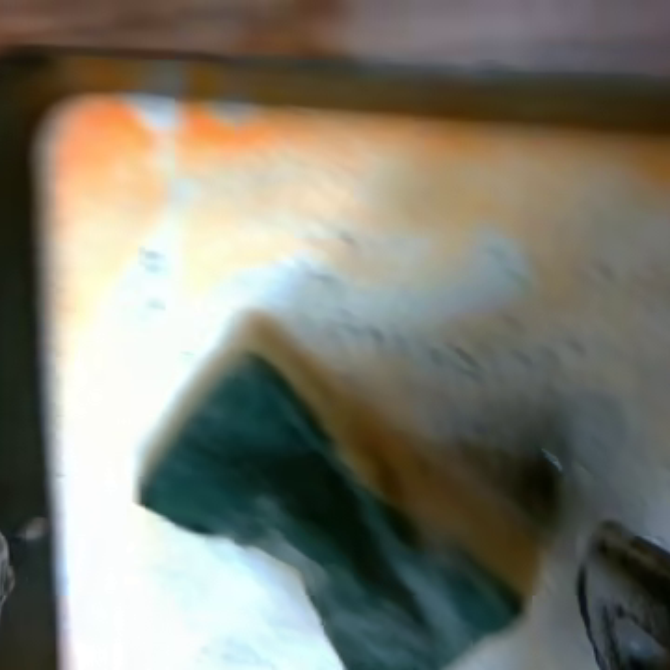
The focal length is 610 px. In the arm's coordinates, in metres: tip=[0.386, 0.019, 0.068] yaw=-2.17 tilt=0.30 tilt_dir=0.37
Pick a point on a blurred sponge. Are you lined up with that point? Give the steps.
Blurred sponge: at (332, 503)
Going straight down, the gripper lands at: (350, 408)
Error right in the picture ≈ -0.003 m
Error up in the picture ≈ -0.024 m
Picture right, in the arm's axes = (cos(yaw), sin(yaw)) = (cos(-2.17), sin(-2.17)) = (-0.564, -0.826)
Picture up, in the arm's axes = (-sin(yaw), cos(yaw)) = (0.826, -0.564)
Move = error right · picture right + error up · picture up = -0.003 · (-0.564, -0.826) + (-0.024) · (0.826, -0.564) = (-0.018, 0.016) m
New position = tip + move = (0.386, 0.019) + (-0.018, 0.016) = (0.368, 0.035) m
Length of the move = √((-0.018)² + 0.016²) = 0.024 m
Lined up (within 0.02 m)? 0.024 ≥ 0.02, so no
